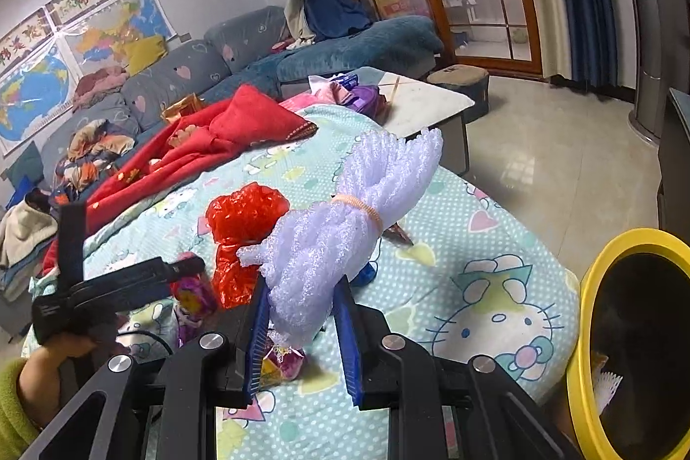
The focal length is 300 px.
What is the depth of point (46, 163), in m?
1.83
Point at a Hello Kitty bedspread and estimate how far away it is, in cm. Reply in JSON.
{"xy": [476, 285], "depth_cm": 20.0}
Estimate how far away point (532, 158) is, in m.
1.00
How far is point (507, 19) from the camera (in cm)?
144.7
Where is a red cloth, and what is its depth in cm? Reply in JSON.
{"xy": [239, 121], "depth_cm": 56.7}
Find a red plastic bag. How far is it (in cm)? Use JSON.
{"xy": [242, 217], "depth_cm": 27.0}
